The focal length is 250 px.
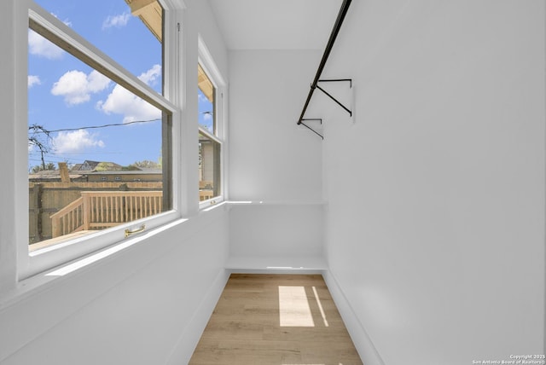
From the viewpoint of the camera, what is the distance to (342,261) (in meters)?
1.85

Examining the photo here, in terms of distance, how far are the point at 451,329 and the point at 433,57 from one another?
777 mm

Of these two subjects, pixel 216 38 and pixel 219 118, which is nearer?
pixel 216 38

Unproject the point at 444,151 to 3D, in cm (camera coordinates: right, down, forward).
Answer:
(48, -9, 71)

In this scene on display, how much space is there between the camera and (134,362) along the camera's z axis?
0.87 metres

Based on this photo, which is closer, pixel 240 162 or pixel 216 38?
pixel 216 38

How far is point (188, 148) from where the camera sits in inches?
55.4

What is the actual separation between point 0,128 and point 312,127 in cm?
232

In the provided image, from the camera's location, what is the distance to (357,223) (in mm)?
1493

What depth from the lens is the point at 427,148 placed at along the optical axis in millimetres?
792

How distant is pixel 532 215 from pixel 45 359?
1.01 m

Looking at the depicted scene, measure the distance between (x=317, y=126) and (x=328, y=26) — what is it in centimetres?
87

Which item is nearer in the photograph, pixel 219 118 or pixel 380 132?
pixel 380 132

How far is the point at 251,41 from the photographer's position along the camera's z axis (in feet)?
8.07

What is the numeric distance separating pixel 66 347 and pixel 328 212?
2.00 metres

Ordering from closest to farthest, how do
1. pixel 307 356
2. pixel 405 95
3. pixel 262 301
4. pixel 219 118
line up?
pixel 405 95
pixel 307 356
pixel 262 301
pixel 219 118

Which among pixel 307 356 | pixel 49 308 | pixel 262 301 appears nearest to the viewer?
pixel 49 308

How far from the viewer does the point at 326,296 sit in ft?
7.01

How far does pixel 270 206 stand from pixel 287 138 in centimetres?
74

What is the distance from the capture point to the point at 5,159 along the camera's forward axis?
0.48m

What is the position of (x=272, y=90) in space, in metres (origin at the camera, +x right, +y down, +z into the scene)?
(0.00, -0.96, 2.64)

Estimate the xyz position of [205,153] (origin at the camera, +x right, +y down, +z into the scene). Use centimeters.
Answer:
(-53, -23, 198)

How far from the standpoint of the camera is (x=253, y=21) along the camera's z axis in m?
2.15
